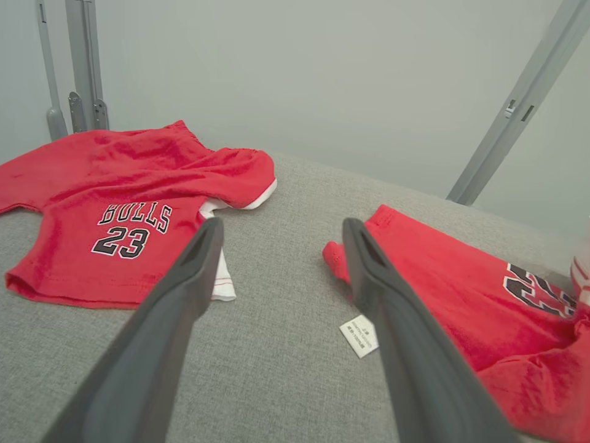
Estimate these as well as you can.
Operator: Depth of the spot at pixel x=114, y=405 from the viewer? Roughly is fine. Reply in plain English.
Robot: Seen from the camera, the spot at pixel x=114, y=405 lies at a depth of 0.05 m.
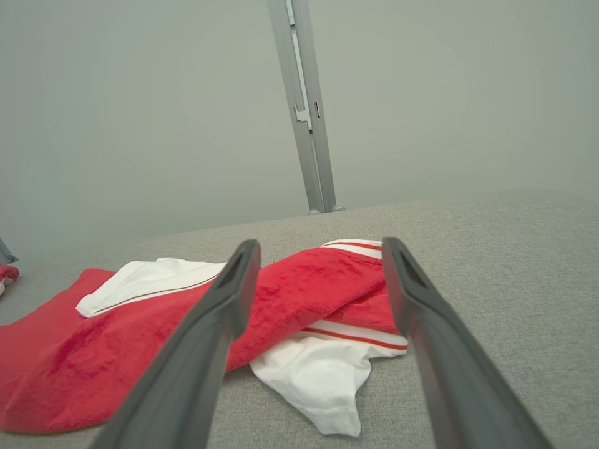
Operator: Depth of the spot at pixel x=477, y=180 from the viewer? Roughly is fine. Reply in plain English.
Robot: Seen from the camera, the spot at pixel x=477, y=180 lies at a depth of 0.76 m.
